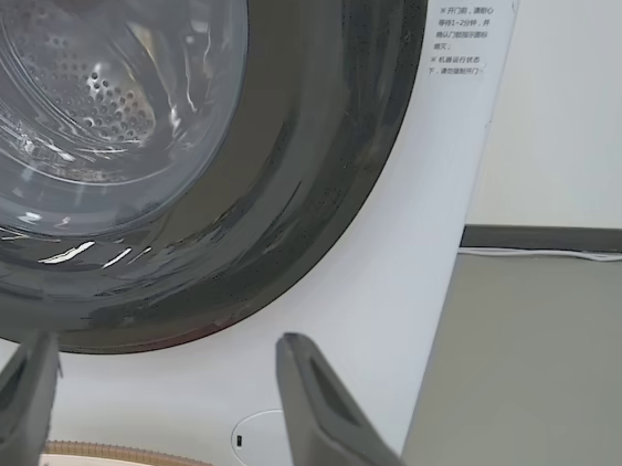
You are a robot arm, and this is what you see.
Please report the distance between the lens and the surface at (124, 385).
50.6 cm.
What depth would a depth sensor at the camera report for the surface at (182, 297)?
42.6 cm.
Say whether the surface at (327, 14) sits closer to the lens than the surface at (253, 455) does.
Yes.
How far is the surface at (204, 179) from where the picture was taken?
39.6 cm.
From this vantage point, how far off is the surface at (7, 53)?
39.4 cm.
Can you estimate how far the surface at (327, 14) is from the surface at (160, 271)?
21.1 cm.
